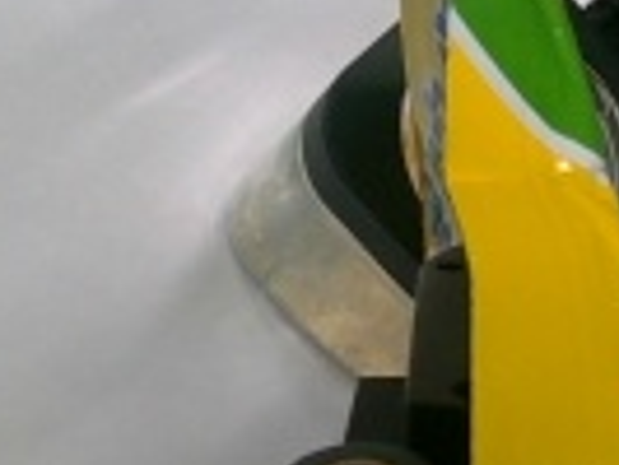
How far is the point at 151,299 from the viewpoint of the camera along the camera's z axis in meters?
0.262

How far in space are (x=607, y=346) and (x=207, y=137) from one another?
0.206 metres

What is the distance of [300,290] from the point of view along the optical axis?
0.254 metres

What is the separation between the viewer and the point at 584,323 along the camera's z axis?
8.2 centimetres

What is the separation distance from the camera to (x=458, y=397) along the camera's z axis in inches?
3.39

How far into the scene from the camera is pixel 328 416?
26.8 centimetres

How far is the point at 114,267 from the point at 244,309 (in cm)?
3.4

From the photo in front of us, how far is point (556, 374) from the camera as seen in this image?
8.0 cm

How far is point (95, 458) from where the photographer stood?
0.817 ft

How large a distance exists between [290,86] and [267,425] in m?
0.094

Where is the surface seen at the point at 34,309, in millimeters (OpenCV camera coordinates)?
(-64, 19, 253)

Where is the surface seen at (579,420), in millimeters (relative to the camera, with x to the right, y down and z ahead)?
(21, 15, 76)

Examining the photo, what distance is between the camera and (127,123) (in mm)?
271

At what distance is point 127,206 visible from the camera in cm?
26.6

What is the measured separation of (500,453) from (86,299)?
0.194m

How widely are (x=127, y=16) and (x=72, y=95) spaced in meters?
0.027

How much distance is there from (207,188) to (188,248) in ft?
0.056

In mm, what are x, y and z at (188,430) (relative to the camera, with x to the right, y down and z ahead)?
(-29, 50, 257)
